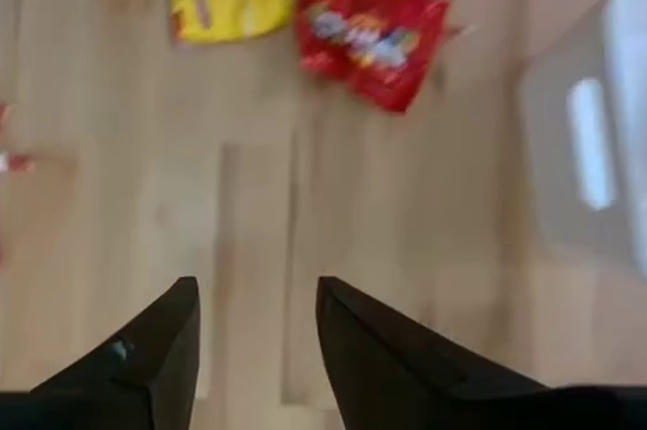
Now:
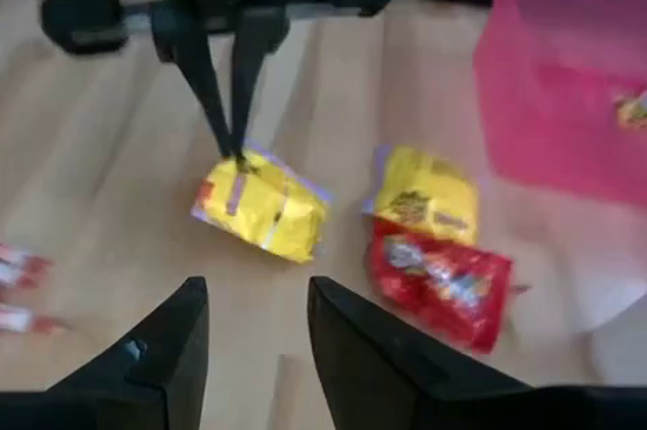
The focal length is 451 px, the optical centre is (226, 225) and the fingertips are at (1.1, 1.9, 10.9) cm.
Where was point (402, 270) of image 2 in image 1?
[326, 42]
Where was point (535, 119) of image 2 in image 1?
out of view
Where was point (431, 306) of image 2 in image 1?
[353, 75]
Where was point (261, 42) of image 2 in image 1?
out of view
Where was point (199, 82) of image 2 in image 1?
out of view
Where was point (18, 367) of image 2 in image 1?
[14, 199]
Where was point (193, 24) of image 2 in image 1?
out of view
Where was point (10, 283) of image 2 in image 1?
out of view
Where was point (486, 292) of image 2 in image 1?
[415, 45]
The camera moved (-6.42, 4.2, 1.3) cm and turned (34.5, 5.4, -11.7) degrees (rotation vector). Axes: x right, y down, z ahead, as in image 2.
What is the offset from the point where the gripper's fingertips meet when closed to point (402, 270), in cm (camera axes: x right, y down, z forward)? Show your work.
Same point in image 1: (326, 42)
Lens distortion: small
Without the rotation = (326, 42) rotated by (-34.5, -5.4, 11.7) degrees = (284, 342)
Shift in x = 284 - 402 = -118 px
Pixels from centre = 284 - 226 = 58 px
Depth = (focal length × move right - pixels from centre × move ahead) / shift = (451 × (-6.42) - 58 × 1.3) / (-118) = (-2895.42 - 75.4) / (-118) = -2970.82 / (-118) = 25.2 cm
Right of the camera = (x - centre x) × depth / focal length = (402 - 226) × 25.2 / 451 = 9.8 cm
Down from the camera = (y - centre y) × depth / focal length = (270 - 225) × 25.2 / 451 = 2.5 cm
From the fingertips = (right, down, depth) - fingertips = (9.8, 2.5, 25.2) - (1.1, 1.9, 10.9) = (8.7, 0.6, 14.3) cm
If I closed now, would that point be between the fingertips? no
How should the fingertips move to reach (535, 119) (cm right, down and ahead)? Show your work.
Same point in image 1: out of view, so can't triangulate
Estimated depth ≈ 28.1 cm
Right of the camera ≈ 19.6 cm
Down from the camera ≈ -6.7 cm
From the fingertips = (right, down, depth) - fingertips = (19.6, -6.7, 28.1) - (1.1, 1.9, 10.9) = (18.5, -8.6, 17.2) cm
If I closed now, would that point be between the fingertips? no
